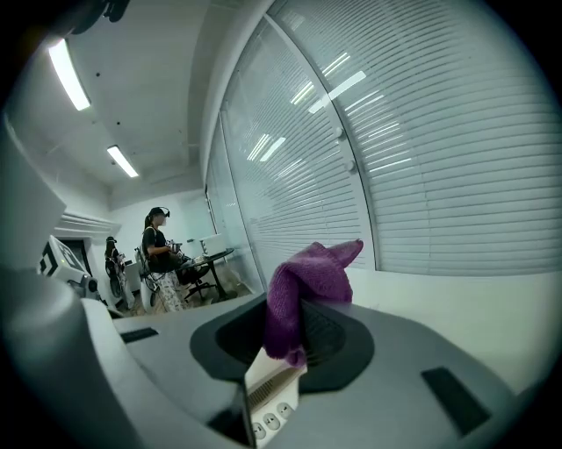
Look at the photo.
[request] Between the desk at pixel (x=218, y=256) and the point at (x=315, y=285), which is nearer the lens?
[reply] I'd say the point at (x=315, y=285).
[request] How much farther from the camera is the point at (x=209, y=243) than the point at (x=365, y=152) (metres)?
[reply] The point at (x=209, y=243) sits 1.376 m further back.
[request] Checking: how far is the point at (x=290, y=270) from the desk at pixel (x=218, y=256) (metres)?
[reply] Straight line: 1.825 m.
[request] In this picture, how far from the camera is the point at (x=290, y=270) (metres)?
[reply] Depth: 0.091 m.
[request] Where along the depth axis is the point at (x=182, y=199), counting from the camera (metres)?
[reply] It's about 3.672 m away.
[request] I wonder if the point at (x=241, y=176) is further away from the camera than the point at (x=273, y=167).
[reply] yes
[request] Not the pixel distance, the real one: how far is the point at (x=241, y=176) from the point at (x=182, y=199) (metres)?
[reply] The distance is about 3.906 m.
